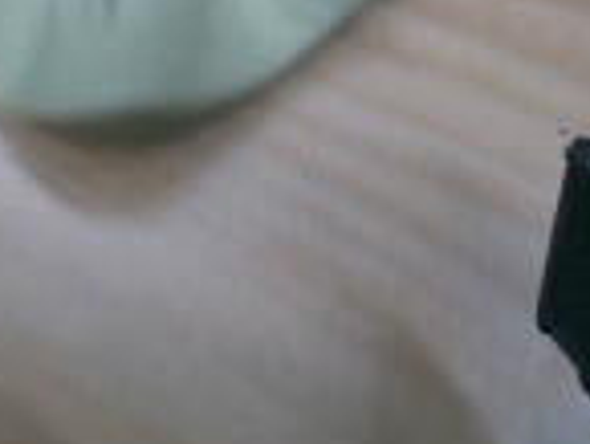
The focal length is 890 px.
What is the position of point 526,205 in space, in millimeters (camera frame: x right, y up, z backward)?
(32, 3, -137)

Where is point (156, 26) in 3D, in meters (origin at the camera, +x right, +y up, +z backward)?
(-0.023, 0.032, -0.142)

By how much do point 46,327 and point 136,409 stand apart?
0.054 ft

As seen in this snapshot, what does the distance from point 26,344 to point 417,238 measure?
57mm

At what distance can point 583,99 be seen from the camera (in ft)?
0.479

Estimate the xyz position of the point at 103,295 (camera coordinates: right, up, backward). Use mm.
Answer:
(-27, -10, -122)

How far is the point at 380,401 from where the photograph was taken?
4.76 inches

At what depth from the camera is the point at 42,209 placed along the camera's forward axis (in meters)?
0.126

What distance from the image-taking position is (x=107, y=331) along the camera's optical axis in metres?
0.119

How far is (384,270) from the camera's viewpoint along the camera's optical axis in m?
0.129

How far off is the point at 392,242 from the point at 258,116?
0.028 metres

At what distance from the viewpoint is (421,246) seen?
0.131 meters

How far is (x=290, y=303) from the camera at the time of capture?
125 millimetres

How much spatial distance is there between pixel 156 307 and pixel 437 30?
66 millimetres

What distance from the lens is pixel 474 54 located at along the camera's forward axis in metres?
0.148

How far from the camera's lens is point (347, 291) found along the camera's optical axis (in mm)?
127
